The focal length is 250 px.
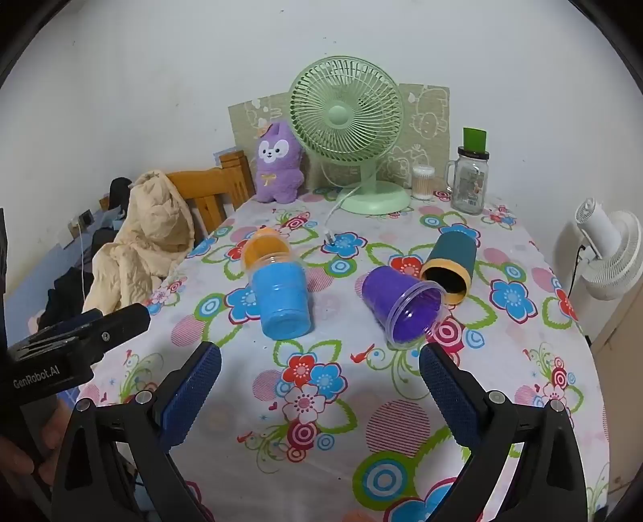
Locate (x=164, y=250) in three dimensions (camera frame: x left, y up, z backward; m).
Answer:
(0.536, 0.083, -0.734)

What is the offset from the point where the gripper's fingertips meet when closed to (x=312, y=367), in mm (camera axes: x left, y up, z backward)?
(8, -60, -116)

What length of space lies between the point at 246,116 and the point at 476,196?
623 millimetres

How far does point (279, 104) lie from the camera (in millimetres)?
537

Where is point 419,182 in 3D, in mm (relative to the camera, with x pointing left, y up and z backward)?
(-231, 213, -511)

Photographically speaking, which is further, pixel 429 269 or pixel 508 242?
pixel 508 242

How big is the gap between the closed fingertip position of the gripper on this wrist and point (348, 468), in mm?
130

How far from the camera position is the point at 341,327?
11.11 inches

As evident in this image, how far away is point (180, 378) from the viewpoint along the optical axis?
77mm

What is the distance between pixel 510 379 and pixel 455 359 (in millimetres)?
71

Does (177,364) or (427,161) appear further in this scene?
(427,161)

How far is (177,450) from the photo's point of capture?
0.172 meters

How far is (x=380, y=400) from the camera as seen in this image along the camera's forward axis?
0.204 m

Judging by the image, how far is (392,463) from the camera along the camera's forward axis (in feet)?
0.509

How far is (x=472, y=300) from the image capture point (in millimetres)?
277

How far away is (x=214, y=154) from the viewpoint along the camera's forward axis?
26.21 inches

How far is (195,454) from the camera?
17.1 cm

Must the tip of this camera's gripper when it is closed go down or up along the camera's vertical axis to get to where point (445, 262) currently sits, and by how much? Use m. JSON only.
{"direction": "up", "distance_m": 0.050}

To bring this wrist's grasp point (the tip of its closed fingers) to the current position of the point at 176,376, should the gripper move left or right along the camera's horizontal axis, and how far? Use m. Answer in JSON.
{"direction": "left", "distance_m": 0.056}

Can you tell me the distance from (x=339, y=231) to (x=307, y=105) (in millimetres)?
246

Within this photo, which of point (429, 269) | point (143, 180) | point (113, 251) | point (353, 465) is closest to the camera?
point (353, 465)

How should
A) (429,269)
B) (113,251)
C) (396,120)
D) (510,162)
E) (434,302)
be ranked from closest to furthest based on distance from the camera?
(434,302), (429,269), (396,120), (510,162), (113,251)

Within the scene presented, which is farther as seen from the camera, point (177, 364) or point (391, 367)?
point (177, 364)

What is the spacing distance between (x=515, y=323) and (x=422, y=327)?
0.432 feet

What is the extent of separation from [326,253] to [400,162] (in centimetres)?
35.8

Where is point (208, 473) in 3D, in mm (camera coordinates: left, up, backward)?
(103, -184, -156)

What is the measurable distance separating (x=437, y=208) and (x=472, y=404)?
51.3 cm
